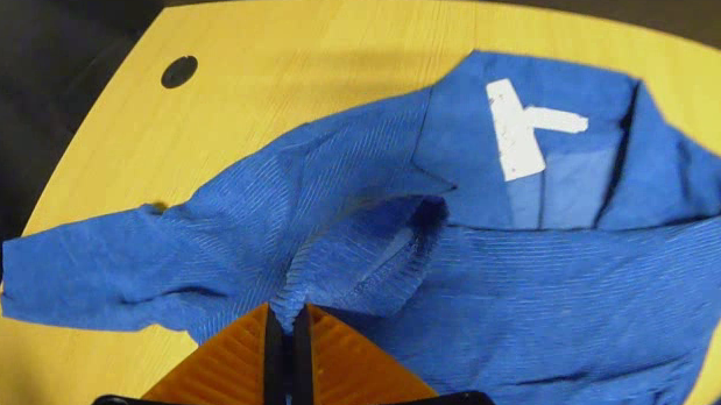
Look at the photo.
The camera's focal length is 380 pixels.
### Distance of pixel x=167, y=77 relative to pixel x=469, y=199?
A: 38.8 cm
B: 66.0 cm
A

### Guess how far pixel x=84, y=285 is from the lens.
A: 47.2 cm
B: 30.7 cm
B

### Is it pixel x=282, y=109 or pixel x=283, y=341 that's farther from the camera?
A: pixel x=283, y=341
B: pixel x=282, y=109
B

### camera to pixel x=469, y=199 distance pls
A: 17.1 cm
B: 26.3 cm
B

